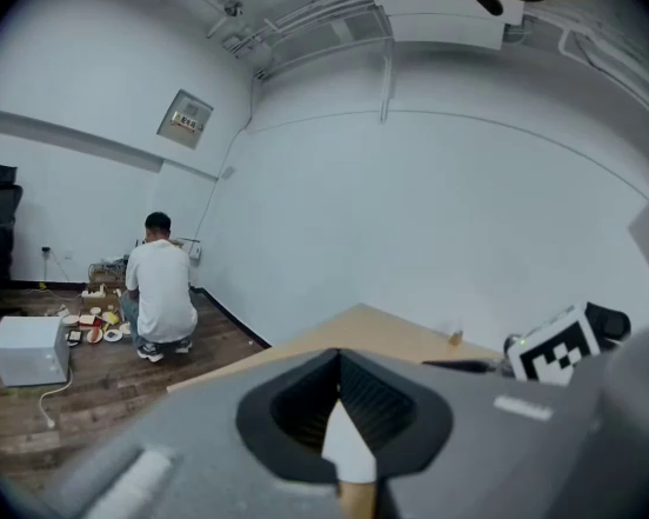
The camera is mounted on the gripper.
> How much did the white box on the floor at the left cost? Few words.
Can't tell from the photo
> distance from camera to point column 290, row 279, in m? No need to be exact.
about 1.3 metres
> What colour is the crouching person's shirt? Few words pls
It's white
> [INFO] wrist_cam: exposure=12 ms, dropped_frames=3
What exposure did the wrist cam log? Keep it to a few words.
12 ms
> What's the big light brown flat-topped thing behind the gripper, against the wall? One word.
Table
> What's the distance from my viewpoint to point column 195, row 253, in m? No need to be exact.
about 1.7 metres
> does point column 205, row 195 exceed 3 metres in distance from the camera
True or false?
false
